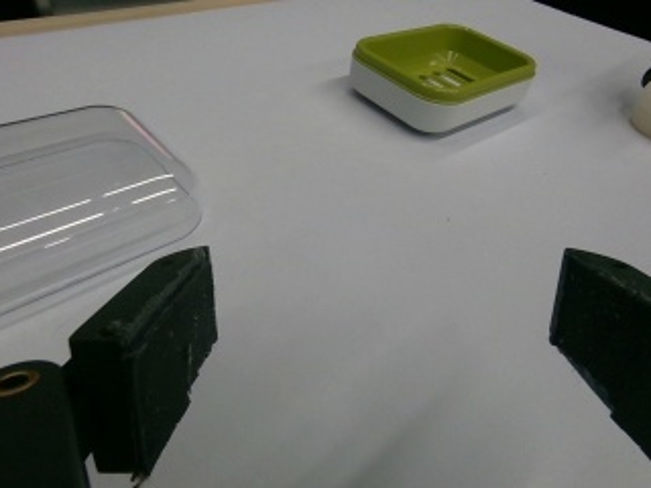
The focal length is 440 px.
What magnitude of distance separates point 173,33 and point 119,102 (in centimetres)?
12.1

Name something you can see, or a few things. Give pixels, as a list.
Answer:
- green soap dish (444, 78)

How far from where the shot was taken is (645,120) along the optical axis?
345 mm

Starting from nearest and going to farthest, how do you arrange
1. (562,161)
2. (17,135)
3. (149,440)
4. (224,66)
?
(149,440)
(17,135)
(562,161)
(224,66)

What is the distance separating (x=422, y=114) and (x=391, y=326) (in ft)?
0.529

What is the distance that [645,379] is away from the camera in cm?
7.2

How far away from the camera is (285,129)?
294 mm

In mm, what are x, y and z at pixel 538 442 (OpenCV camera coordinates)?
(81, 76, 163)

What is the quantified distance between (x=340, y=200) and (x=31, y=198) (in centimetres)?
15.6

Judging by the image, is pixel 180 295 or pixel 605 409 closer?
pixel 180 295

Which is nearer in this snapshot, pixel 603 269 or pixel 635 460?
pixel 603 269

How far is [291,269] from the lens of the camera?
0.210 metres

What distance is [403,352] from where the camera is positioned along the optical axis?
0.605ft

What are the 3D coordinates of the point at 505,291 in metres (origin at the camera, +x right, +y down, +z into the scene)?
(0.089, 0.024, 0.215)

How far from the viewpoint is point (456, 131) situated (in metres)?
0.319

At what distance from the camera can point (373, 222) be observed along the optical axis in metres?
0.240

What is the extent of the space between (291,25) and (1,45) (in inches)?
9.17

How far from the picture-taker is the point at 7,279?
19.0cm
